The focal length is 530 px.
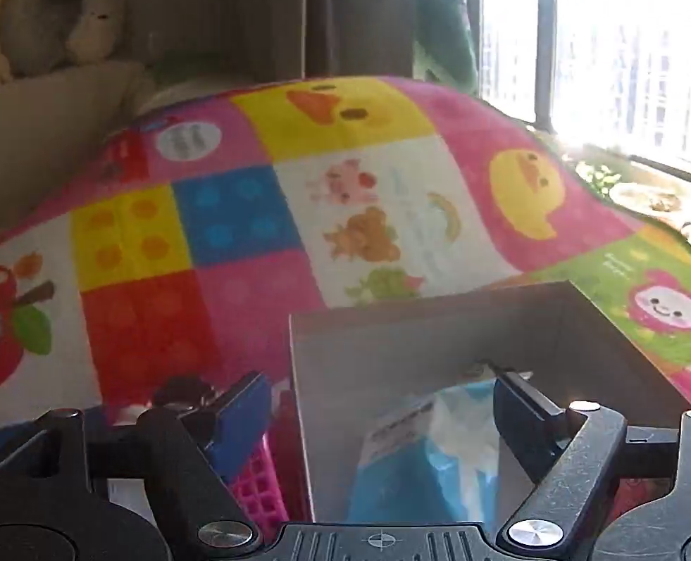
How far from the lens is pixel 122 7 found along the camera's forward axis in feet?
3.395

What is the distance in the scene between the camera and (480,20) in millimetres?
3007

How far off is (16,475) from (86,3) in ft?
4.062

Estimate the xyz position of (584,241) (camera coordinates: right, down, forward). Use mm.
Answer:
(276, -44, 564)

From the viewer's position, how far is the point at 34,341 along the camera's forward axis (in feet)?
1.159

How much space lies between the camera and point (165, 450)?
83 millimetres

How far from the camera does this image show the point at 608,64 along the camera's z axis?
2184 millimetres

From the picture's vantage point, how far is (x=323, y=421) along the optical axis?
33.1 cm

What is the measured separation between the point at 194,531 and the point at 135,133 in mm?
566

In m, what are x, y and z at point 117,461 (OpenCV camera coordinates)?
(-0.040, 0.032, 0.082)

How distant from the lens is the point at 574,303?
13.19 inches

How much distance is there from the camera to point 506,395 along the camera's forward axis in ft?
0.412

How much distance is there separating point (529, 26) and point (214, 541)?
309.8 cm

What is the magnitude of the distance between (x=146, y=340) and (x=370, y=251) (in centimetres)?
21.8

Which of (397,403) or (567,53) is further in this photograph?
(567,53)

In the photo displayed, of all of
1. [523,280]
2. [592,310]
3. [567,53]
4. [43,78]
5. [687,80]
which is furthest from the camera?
[567,53]

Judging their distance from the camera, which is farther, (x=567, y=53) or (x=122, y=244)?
(x=567, y=53)

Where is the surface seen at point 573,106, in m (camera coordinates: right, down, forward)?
(1.208, -0.921, 2.512)

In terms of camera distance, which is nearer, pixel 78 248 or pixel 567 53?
pixel 78 248

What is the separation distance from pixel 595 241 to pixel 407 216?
23.3cm

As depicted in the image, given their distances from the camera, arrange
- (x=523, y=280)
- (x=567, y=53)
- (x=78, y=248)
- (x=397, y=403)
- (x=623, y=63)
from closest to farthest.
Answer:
(x=397, y=403)
(x=78, y=248)
(x=523, y=280)
(x=623, y=63)
(x=567, y=53)

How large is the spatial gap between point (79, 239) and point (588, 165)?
2.330m

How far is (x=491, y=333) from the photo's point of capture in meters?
0.352
